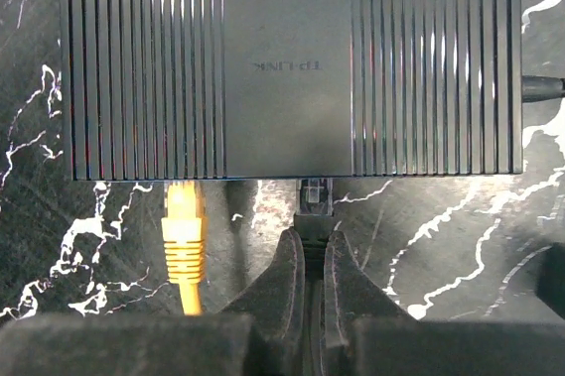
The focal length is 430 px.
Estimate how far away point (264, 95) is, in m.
0.126
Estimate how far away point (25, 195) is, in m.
0.190
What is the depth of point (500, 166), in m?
0.125
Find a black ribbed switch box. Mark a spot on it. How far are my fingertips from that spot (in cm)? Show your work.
Where the fingertips would meet: at (299, 236), depth ~ 14.9 cm
Black ribbed switch box: at (294, 68), depth ~ 12.5 cm
Ahead = object depth - fingertip depth = 12.5 - 14.9 = -2.4 cm
Right of the fingertips ~ 0.0 cm
Down from the fingertips ~ -5.1 cm
Straight-line distance = sqrt(ahead**2 + right**2 + down**2) = sqrt((-2.4)**2 + 0.0**2 + (-5.1)**2) = 5.6 cm
